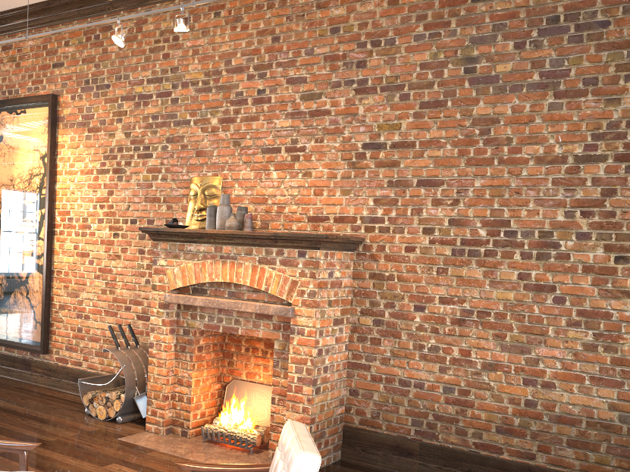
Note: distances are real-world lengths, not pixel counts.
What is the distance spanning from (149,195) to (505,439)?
4.22m

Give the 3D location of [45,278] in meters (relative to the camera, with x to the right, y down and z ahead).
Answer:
(-3.12, 0.49, 7.74)

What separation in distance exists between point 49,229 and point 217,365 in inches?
115

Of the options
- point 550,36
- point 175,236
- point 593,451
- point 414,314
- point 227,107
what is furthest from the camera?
point 227,107

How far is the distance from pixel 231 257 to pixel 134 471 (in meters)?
1.88

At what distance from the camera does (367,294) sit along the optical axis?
5595mm

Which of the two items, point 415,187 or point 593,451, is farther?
point 415,187

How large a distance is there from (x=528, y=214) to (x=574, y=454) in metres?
1.74

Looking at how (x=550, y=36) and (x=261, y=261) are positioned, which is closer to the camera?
(x=550, y=36)

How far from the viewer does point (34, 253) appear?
7.91 metres

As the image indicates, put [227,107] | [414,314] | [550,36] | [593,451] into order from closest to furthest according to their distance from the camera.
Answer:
[593,451]
[550,36]
[414,314]
[227,107]

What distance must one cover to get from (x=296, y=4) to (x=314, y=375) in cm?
327

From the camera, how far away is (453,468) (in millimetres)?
5101

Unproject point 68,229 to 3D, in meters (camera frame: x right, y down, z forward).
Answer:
(-2.81, -0.07, 7.67)

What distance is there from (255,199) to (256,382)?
170 centimetres

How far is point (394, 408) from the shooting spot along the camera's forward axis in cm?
541

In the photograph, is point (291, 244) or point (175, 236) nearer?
point (291, 244)

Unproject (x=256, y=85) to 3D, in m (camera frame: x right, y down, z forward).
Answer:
(-0.54, -1.38, 6.32)

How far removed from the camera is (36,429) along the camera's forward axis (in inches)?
238

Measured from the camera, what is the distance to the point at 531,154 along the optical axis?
16.2ft

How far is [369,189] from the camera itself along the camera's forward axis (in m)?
5.64

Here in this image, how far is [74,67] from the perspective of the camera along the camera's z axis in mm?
7716

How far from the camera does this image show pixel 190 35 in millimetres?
6788
